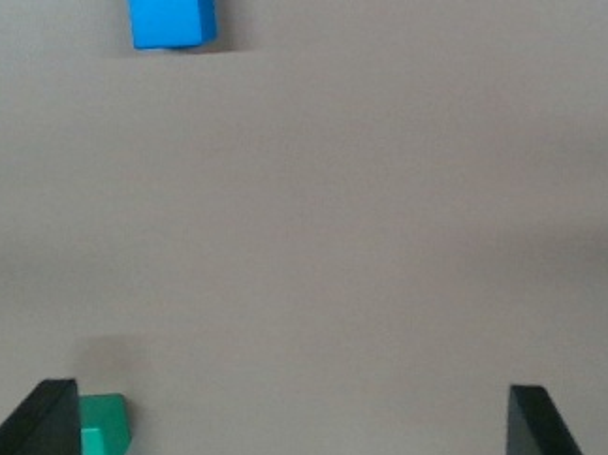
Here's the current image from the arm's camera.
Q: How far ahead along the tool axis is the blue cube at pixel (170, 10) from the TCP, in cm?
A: 34.2
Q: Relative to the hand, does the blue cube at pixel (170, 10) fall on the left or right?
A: left
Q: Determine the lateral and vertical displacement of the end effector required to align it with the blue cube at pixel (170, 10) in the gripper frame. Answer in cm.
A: left 10.6 and up 10.7
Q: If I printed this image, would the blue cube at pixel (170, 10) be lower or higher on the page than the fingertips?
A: higher
